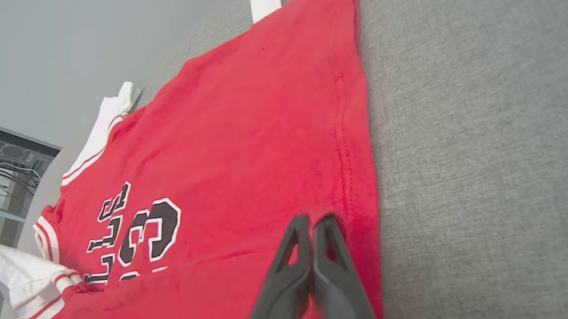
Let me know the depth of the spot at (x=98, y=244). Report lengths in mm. 291 millimetres
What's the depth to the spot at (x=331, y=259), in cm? 8.4 centimetres
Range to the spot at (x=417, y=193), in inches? 5.0 inches
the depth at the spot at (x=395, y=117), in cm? 14.9 centimetres
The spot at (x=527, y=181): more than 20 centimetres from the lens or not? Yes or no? no
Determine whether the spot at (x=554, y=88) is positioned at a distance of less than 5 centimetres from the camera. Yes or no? no
